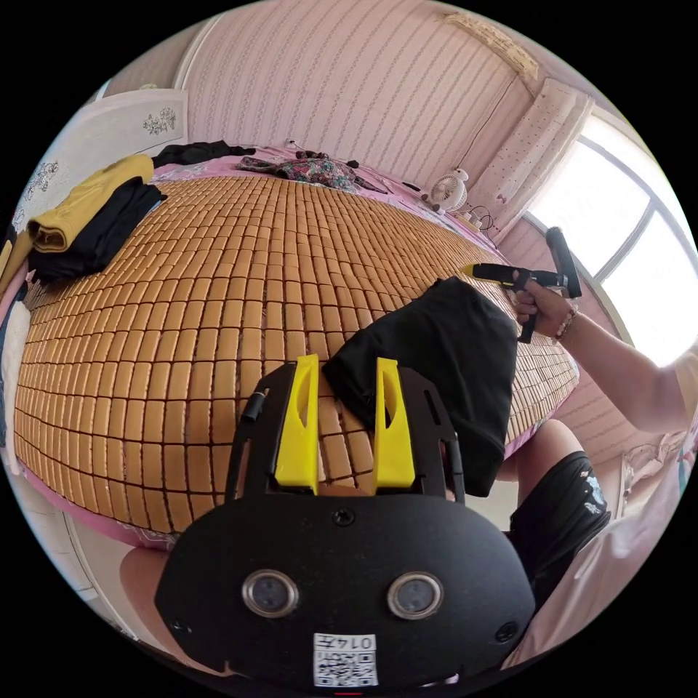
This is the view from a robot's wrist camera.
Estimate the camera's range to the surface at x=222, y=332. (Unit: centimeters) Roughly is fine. 19 centimeters
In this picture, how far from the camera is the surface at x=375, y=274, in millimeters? 359 millimeters
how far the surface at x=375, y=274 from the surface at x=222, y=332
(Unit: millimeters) 274 millimeters
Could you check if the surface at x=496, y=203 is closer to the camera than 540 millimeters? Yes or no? no
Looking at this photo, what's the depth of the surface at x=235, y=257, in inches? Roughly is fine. 10 inches
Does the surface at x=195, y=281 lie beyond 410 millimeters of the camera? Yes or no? no
